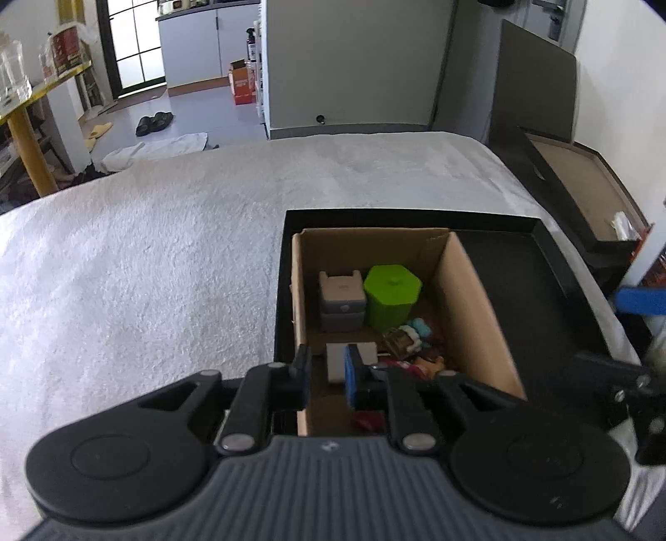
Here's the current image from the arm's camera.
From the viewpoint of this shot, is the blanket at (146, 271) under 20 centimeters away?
nope

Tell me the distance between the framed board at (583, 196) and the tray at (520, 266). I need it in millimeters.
About 374 millimeters apart.

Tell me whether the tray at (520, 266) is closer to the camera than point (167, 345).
nope

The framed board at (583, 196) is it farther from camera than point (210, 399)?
yep

